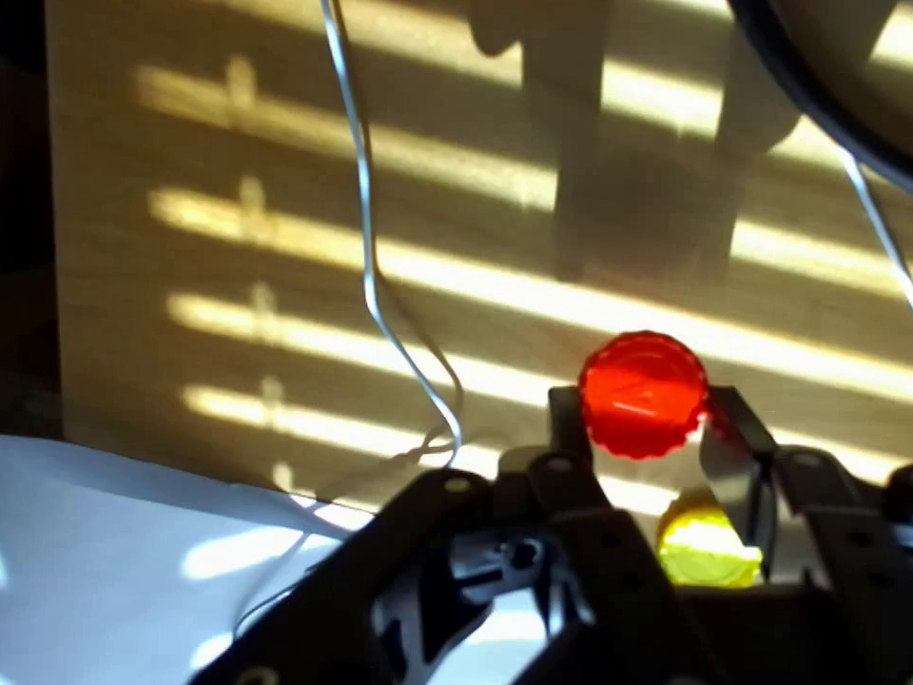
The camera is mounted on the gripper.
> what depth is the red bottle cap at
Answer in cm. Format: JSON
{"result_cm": 15.7}
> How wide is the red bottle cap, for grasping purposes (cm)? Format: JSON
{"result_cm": 2.9}
